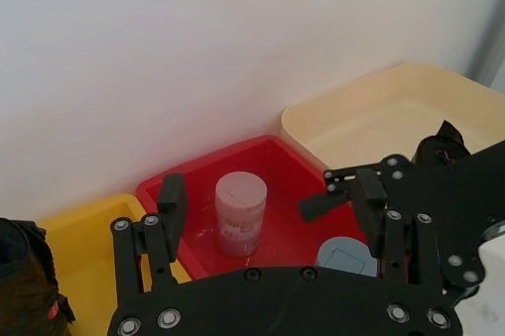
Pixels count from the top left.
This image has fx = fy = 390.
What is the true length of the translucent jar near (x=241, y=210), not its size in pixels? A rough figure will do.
9 cm
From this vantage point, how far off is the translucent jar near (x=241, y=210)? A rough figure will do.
37 cm
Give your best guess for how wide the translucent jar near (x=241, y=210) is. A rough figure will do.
5 cm
